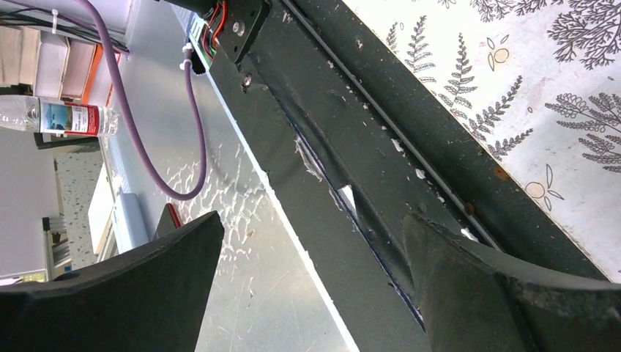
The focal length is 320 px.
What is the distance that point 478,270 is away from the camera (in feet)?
0.27

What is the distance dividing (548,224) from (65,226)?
2.39 m

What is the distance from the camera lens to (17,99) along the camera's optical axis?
560 mm

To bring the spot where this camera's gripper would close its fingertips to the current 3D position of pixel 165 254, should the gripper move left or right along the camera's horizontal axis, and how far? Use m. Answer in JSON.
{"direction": "left", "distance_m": 0.044}

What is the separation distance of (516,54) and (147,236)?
0.56m

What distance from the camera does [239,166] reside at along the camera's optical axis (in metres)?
0.34

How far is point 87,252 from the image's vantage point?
1.84 m

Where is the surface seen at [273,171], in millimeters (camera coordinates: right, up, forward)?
(-37, 8, 295)

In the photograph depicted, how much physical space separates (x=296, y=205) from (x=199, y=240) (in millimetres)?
155

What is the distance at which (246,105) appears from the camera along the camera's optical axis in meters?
0.33

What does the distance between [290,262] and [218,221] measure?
149 millimetres

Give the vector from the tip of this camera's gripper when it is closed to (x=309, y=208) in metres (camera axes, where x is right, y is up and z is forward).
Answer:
(-0.003, -0.006, 0.114)

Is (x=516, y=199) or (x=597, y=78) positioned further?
(x=516, y=199)

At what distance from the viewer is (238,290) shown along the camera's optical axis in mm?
339

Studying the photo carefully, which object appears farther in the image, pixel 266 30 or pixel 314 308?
pixel 266 30

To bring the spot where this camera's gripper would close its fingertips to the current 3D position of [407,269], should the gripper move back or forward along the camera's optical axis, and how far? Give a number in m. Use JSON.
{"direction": "forward", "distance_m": 0.055}

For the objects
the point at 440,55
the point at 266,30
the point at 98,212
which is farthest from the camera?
the point at 98,212

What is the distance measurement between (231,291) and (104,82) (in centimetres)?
59.7

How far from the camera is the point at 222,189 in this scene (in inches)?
14.21

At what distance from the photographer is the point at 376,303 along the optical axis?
21.9 centimetres

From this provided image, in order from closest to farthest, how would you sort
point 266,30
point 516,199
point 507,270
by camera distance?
point 507,270, point 516,199, point 266,30

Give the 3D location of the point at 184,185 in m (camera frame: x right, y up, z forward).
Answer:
(-0.176, -0.008, 0.432)

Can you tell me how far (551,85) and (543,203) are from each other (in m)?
0.06

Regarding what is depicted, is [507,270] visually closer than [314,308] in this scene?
Yes

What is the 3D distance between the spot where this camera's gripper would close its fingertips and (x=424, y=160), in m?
0.09

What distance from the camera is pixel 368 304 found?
0.733 ft

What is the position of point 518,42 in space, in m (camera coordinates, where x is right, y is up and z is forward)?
(0.106, 0.071, 0.162)
